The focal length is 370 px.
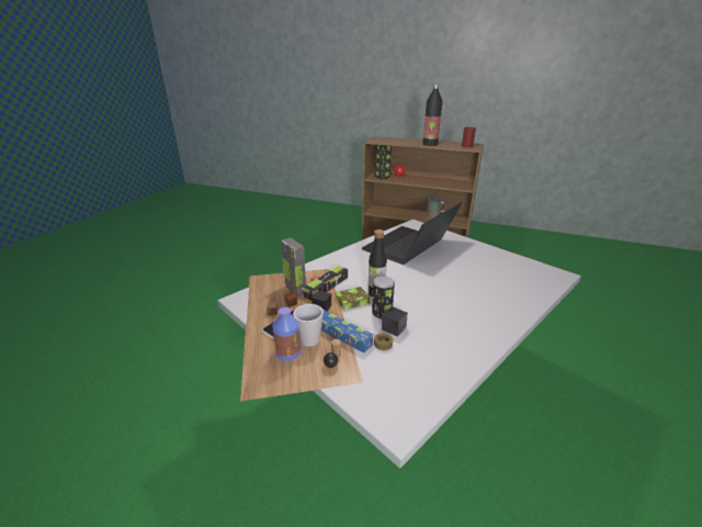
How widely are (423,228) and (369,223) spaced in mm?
1241

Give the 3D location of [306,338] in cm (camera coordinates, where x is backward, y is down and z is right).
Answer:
(-102.5, 20.7, -12.3)

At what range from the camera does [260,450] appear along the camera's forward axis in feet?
4.726

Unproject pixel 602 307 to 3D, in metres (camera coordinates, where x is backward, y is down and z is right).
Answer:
(-2.290, 0.274, 1.551)

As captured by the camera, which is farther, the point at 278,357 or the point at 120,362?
the point at 120,362

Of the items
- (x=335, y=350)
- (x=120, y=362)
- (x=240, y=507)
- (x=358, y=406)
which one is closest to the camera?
(x=358, y=406)

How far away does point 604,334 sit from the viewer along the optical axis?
2067 mm

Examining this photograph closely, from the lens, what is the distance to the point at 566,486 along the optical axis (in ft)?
4.337

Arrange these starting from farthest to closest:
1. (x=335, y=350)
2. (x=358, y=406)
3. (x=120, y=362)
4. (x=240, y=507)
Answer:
(x=120, y=362)
(x=240, y=507)
(x=335, y=350)
(x=358, y=406)

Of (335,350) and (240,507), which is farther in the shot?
(240,507)

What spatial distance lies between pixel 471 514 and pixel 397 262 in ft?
2.943

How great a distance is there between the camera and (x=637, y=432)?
1.520 m

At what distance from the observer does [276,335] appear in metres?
0.958

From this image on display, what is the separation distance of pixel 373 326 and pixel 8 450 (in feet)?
5.000

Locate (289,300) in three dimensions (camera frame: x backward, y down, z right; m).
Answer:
(-1.196, 0.118, -0.200)

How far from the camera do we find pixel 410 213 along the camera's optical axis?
7.958 ft

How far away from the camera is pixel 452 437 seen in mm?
1494

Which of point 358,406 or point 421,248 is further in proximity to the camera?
point 421,248

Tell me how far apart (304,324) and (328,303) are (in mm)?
202

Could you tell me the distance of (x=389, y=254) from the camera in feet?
4.980

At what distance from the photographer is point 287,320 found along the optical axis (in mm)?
952

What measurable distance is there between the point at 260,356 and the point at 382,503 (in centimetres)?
71.9

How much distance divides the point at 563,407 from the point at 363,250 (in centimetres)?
111.2
